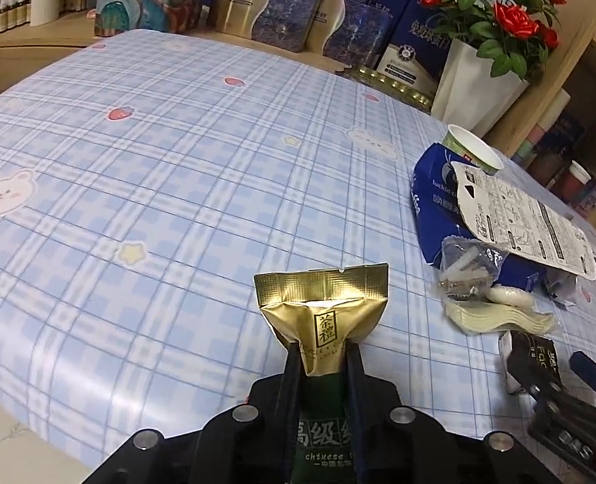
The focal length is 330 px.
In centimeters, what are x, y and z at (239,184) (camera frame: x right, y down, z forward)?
(-4.4, -4.4, 24.3)

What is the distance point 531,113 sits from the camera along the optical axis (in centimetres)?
47.6

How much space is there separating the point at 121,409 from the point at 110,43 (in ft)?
1.82

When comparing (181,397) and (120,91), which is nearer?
(181,397)

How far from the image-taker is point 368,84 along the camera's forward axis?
0.63 m

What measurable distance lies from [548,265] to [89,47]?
26.22 inches

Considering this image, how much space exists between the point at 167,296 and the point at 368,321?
0.355 feet

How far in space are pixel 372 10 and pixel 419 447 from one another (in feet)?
2.60

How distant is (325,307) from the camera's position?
4.52 inches

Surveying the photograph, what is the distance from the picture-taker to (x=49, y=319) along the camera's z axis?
5.20 inches

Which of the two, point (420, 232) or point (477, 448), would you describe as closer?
point (477, 448)

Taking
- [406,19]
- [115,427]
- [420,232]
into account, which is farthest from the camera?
[406,19]

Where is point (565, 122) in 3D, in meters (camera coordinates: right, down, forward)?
(0.760, -0.370, 0.662)

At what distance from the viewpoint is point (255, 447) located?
6.2 centimetres

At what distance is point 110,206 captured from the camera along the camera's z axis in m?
0.19

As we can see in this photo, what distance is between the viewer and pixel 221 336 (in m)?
0.16

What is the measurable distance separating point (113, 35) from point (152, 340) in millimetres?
693

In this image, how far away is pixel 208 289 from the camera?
176mm

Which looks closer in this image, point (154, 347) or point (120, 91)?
point (154, 347)

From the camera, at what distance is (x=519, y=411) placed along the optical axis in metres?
0.17

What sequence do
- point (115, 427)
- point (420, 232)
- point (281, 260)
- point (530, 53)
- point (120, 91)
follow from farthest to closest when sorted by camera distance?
point (530, 53) → point (120, 91) → point (420, 232) → point (281, 260) → point (115, 427)

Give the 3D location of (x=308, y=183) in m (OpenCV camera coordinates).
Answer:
(0.009, -0.049, 0.269)

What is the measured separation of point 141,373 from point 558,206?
0.74 metres
